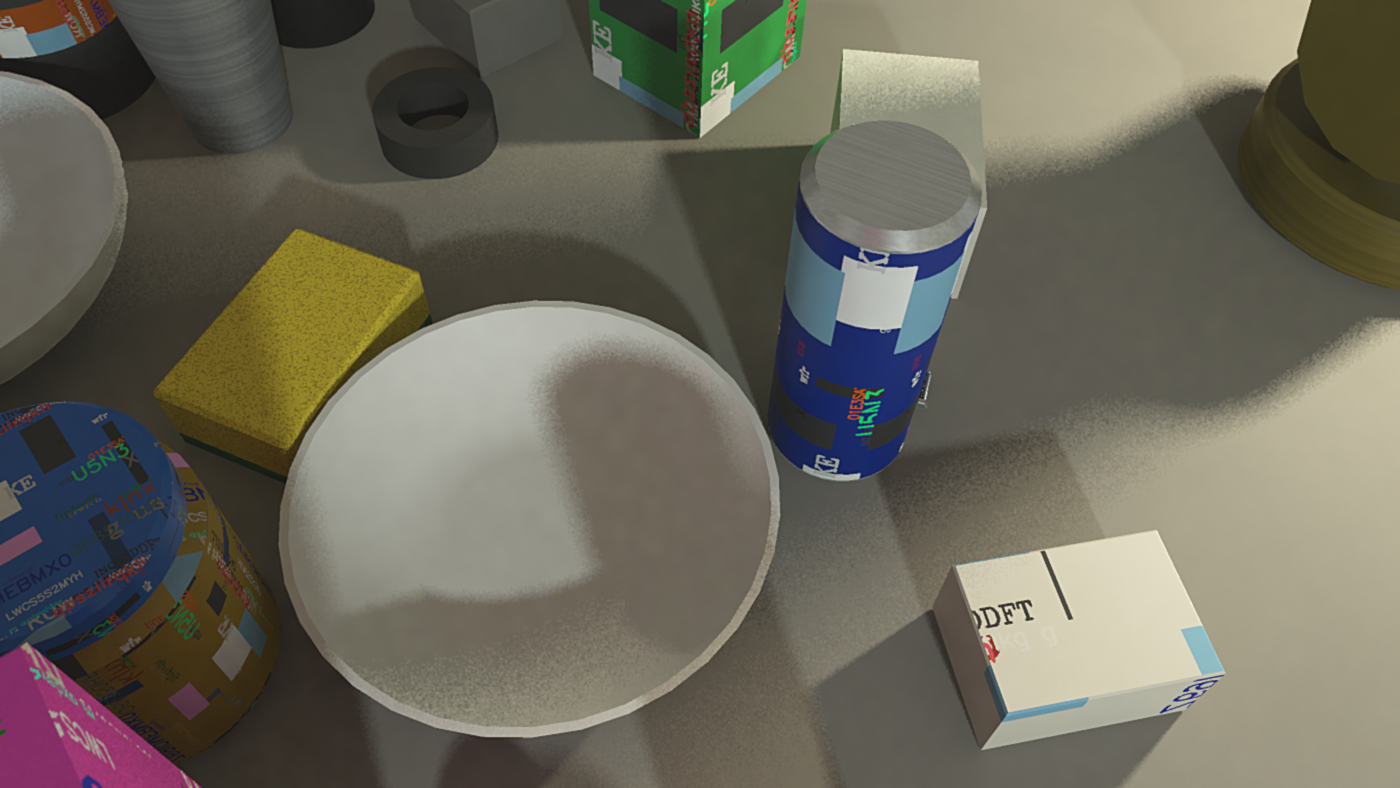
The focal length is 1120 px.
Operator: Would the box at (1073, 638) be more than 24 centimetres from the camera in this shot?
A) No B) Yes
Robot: B)
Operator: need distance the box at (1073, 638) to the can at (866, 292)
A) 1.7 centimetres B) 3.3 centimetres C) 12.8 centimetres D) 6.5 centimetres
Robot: C)
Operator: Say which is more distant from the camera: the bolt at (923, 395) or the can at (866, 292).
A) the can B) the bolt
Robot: B)
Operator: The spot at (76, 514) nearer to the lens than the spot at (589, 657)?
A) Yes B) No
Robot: A)
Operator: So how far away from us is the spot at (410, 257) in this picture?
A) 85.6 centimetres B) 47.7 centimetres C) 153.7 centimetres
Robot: B)
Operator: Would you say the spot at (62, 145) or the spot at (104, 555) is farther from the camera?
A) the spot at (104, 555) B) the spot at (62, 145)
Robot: B)
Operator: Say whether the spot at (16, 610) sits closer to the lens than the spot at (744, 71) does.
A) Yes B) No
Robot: A)
